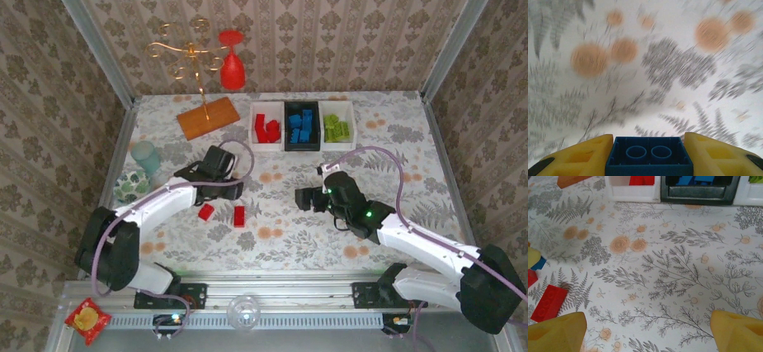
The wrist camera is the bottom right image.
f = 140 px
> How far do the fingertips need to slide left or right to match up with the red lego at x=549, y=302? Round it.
left 17 cm
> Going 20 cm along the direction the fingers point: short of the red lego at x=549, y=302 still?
no
